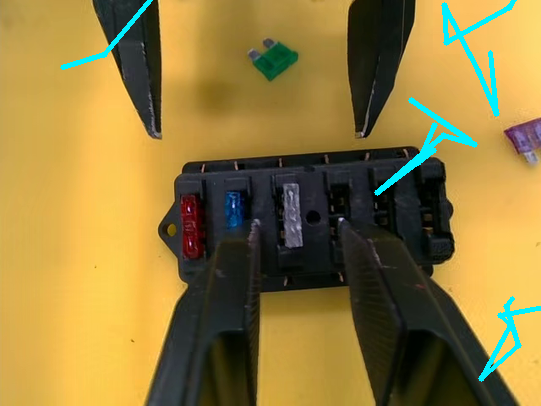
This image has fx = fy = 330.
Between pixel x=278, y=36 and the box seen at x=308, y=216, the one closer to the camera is the box seen at x=308, y=216.
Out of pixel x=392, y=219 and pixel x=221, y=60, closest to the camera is pixel x=392, y=219.
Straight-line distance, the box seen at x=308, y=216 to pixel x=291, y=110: 2 inches.
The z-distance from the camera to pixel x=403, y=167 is 4 inches.
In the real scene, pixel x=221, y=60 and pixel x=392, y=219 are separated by 4 inches, point to point.
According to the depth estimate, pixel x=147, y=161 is 5 inches from the camera.
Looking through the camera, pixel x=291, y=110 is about 6 inches away.
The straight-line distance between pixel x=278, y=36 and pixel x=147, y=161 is 3 inches.
